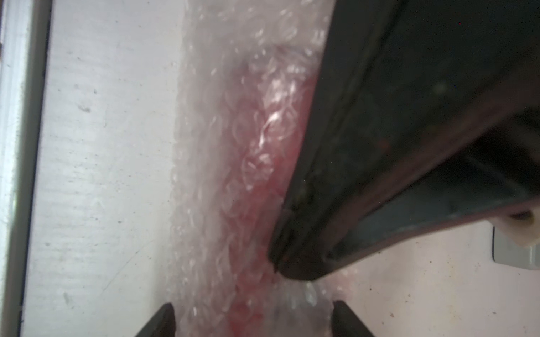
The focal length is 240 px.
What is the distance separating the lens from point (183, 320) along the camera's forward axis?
4.59 inches

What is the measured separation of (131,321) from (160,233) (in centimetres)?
4.3

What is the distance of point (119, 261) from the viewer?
0.112 metres

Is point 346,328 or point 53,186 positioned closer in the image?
point 346,328

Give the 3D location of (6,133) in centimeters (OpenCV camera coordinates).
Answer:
(-11.2, -1.4, 9.5)

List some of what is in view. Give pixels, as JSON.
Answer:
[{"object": "bubble wrap", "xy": [239, 224]}]

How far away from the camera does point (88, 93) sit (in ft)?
0.352

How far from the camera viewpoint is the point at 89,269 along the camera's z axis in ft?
0.350

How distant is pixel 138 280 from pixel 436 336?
0.237 metres

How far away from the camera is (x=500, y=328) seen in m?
0.239

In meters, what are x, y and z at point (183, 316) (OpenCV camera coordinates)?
(-0.044, 0.071, 0.117)

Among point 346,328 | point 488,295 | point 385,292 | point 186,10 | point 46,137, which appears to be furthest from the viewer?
point 488,295

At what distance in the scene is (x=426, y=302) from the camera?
197 mm

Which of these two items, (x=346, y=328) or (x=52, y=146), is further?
(x=52, y=146)

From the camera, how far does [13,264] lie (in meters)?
0.096

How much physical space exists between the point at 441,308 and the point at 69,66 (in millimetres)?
298

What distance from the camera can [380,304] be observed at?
178 millimetres

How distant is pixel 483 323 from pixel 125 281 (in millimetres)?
306
